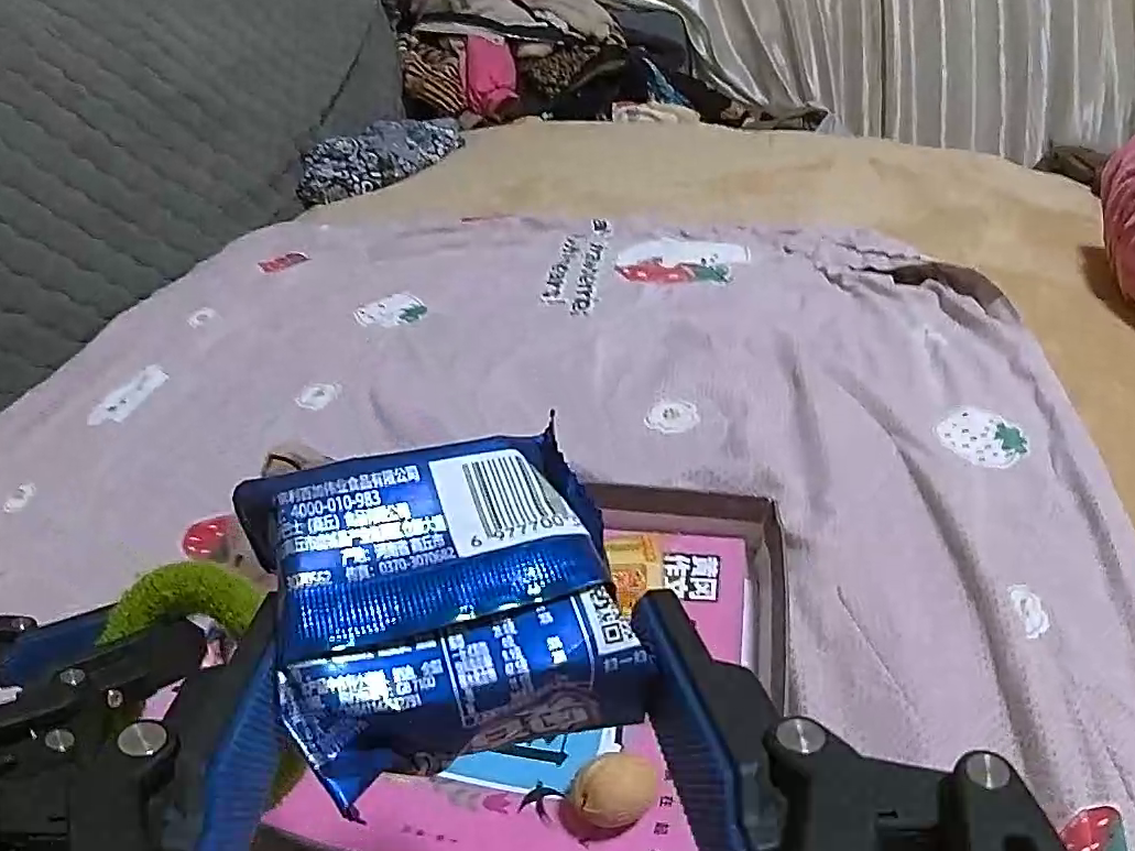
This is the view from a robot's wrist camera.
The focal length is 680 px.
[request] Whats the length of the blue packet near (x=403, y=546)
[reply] 5.8 centimetres
